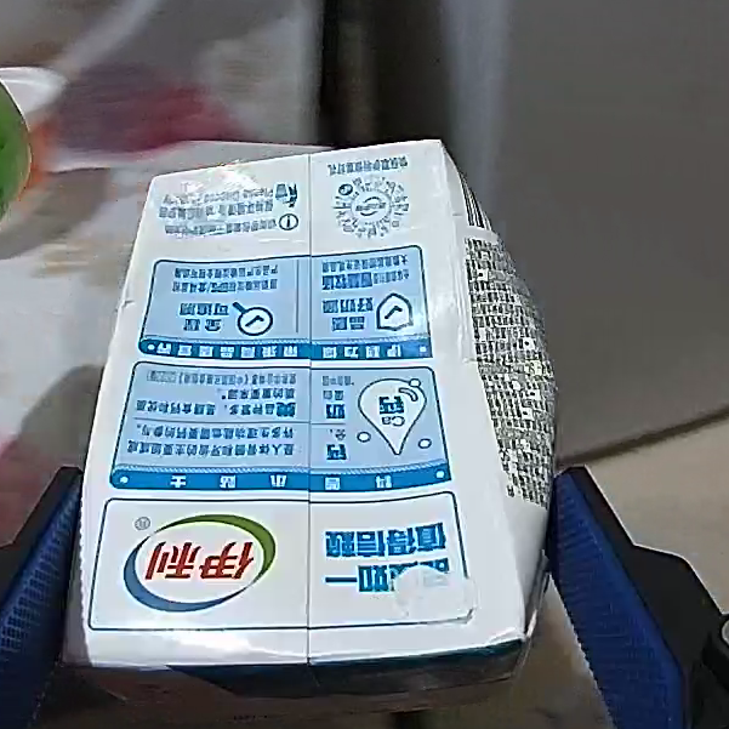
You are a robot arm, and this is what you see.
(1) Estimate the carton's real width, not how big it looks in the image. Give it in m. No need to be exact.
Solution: 0.07 metres
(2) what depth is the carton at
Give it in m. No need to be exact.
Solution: 0.11 metres
